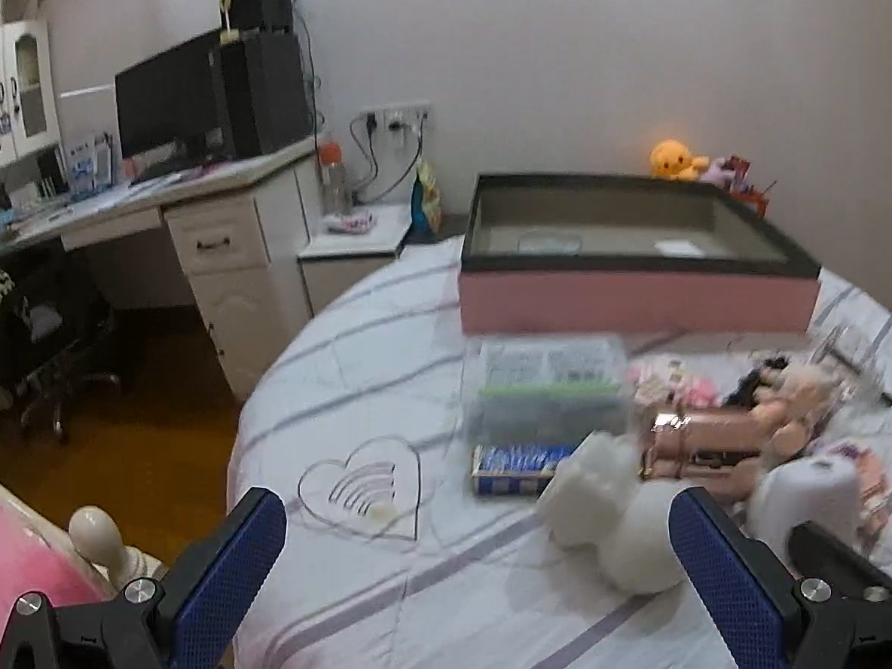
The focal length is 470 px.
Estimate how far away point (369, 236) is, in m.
1.257
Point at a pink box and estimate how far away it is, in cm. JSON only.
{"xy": [635, 307], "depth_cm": 29.8}
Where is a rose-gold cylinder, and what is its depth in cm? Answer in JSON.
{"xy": [703, 438], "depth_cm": 17.4}
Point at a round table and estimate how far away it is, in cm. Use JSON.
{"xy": [484, 653], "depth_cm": 14.1}
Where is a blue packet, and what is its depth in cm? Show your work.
Pixel: (522, 468)
Opposite edges: (522, 446), (523, 496)
Apparent size = √((523 − 522)² + (496 − 446)²) = 50 px
Actual size ≈ 2.3 cm
Distance from the camera = focal length × actual size / apparent size = 470 × 2.3 / 50 = 21.6 cm
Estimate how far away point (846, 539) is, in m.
0.130
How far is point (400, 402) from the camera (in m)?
0.258
